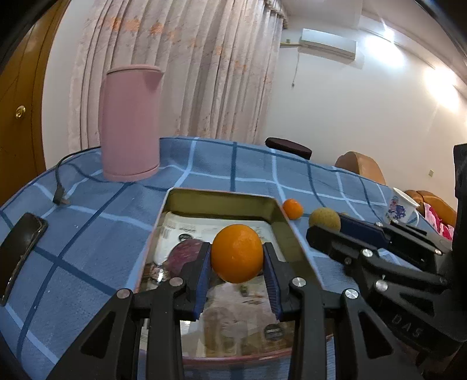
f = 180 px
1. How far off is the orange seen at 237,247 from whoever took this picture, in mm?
102 mm.
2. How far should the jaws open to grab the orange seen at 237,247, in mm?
32 mm.
